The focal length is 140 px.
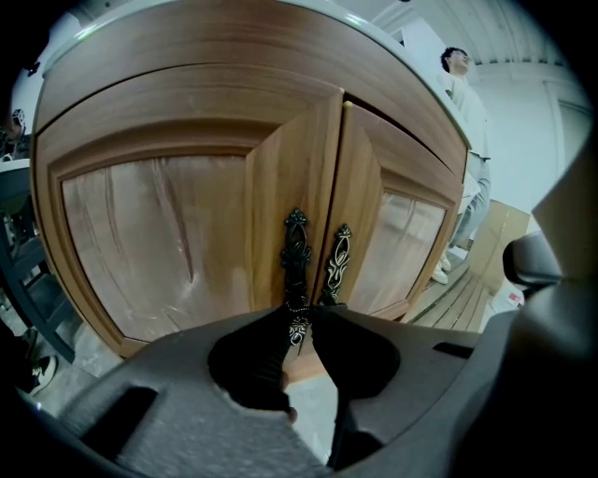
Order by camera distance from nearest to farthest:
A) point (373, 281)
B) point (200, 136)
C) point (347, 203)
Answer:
1. point (200, 136)
2. point (347, 203)
3. point (373, 281)

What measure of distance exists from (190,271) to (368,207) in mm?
148

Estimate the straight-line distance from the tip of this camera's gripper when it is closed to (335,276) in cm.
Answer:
3.1

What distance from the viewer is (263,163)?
0.080 meters

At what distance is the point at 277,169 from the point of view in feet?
0.273

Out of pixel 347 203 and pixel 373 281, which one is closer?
pixel 347 203

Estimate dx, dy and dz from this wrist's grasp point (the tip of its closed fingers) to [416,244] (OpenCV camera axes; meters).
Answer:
(0.153, -0.043, 0.051)

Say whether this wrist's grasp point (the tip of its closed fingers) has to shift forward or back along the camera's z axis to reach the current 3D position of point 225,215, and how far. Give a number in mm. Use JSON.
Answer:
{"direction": "back", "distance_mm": 23}

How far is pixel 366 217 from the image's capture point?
0.338 feet

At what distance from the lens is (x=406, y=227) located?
0.138 m

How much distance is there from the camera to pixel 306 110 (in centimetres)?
7.2

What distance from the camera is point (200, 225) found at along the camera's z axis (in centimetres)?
8.4

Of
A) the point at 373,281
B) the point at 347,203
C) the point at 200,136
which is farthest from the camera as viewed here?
the point at 373,281

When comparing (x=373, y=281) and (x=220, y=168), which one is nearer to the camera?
(x=220, y=168)

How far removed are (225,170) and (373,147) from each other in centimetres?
11.1

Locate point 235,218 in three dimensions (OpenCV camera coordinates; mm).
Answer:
(-42, -12, 90)

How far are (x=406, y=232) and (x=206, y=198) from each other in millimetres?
198

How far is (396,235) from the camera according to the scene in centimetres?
13.6

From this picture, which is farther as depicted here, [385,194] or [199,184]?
[385,194]

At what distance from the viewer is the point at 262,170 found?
81mm

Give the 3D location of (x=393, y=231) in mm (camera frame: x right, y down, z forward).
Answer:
(100, -5, 132)

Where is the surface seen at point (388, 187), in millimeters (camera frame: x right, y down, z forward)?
(77, -42, 106)

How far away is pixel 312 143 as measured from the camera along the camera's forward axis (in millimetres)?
82

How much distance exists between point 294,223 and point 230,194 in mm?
47

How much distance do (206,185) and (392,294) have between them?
0.272 m

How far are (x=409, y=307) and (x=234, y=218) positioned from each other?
1.179 ft

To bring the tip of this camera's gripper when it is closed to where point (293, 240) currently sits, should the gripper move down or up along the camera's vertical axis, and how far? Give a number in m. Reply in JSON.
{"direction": "up", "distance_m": 0.051}
